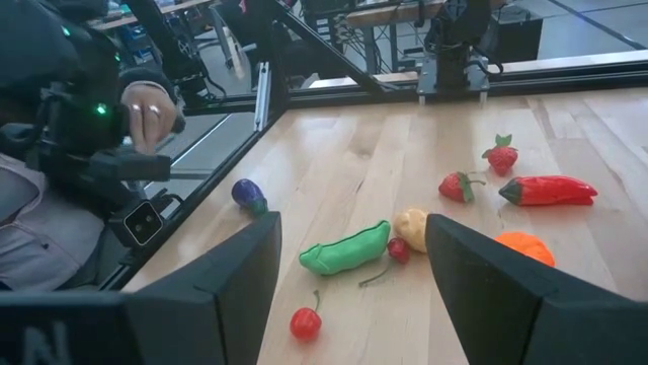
The gap between the jaw tips and the orange is about 22.3cm.
The fingertips would draw level with the red fruit near [502, 155] after a forward move of 29.0cm.
The side offset from the fingertips to the red fruit near [502, 155] works out to 21.1cm to the right.
